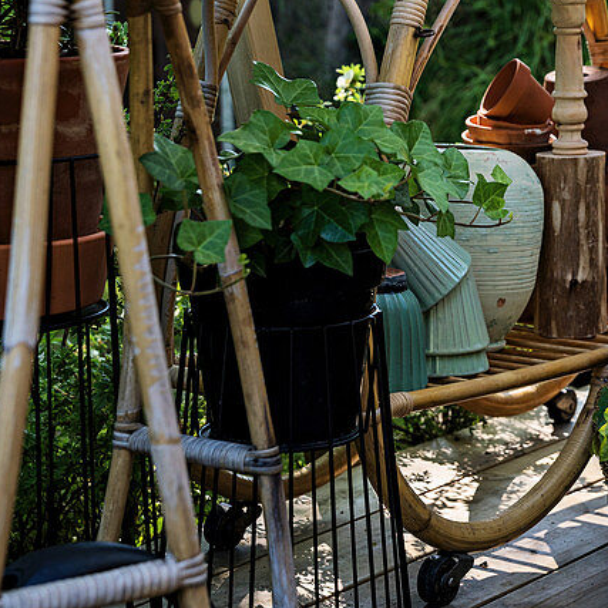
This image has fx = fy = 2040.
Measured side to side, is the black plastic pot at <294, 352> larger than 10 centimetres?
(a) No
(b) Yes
(b)
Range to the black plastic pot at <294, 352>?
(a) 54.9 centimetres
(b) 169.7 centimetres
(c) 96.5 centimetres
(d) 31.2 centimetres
(b)
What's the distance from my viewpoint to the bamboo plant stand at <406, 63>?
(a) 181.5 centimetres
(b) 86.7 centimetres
(a)
